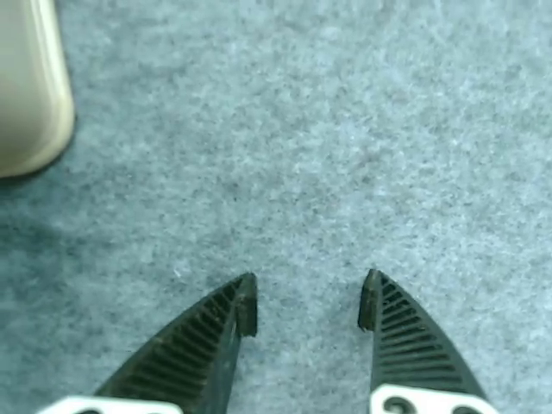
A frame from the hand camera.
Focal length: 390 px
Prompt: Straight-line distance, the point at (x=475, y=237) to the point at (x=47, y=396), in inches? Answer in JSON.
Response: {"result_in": 5.8}

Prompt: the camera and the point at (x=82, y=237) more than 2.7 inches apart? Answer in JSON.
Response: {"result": true}

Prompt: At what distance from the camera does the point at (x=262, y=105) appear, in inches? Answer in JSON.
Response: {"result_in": 5.0}

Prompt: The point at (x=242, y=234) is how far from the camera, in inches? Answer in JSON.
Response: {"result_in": 5.0}

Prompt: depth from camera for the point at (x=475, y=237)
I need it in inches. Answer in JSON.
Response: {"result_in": 5.2}

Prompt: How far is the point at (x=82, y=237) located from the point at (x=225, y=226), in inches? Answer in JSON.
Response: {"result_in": 1.7}

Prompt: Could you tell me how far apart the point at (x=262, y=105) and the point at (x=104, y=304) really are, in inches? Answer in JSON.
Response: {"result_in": 3.2}

